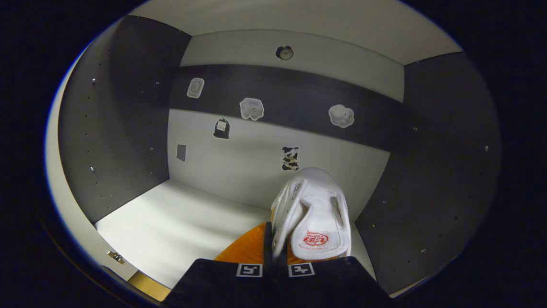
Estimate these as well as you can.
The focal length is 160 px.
Check which of the spot at pixel [219, 199] and the spot at pixel [259, 139] is farther from the camera.
1: the spot at pixel [219, 199] 2: the spot at pixel [259, 139]
1
From where this photo was taken, how far away is the spot at pixel [349, 210]?
1: 162 mm 2: 293 mm
2
Please compute the straight-line distance between the spot at pixel [164, 148] and the spot at pixel [160, 90].
1: 75 mm 2: 330 mm 3: 157 mm 4: 693 mm
3
the depth at the spot at pixel [160, 90]?
1: 231 mm 2: 111 mm
1
